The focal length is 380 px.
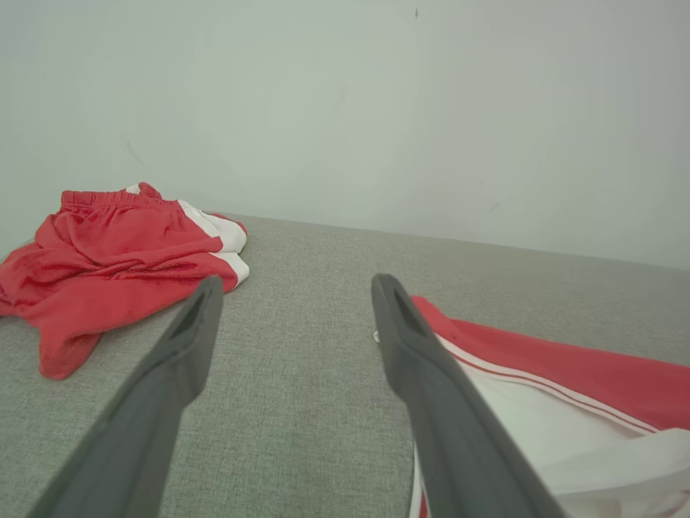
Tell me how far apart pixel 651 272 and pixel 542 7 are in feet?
1.16

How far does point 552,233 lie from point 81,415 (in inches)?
26.65

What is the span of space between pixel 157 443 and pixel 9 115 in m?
0.72

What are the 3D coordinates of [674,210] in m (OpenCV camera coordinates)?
(0.512, -0.075, 0.634)

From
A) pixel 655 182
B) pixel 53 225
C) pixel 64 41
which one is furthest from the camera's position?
pixel 655 182

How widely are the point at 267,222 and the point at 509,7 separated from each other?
41.4cm

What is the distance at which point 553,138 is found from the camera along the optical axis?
579 millimetres

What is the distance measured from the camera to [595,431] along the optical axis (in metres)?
0.22

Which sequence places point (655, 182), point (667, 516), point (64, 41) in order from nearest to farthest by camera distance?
point (667, 516) → point (64, 41) → point (655, 182)

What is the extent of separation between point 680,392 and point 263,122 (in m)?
0.53

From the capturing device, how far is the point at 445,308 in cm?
31.5

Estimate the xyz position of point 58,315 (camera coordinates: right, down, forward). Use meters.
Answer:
(-0.175, 0.035, 0.203)

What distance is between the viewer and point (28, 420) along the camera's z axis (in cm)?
17.5

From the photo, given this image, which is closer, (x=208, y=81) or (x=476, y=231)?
(x=208, y=81)

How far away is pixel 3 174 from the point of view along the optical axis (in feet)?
1.83

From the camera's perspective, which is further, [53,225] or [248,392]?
[53,225]

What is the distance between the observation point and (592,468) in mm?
187

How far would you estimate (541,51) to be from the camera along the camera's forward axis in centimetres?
52.9

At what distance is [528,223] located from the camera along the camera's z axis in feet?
2.09

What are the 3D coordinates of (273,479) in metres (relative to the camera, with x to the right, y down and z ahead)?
(-0.034, 0.109, 0.174)

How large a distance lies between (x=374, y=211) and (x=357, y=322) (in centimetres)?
36.1

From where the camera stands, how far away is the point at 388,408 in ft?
0.72
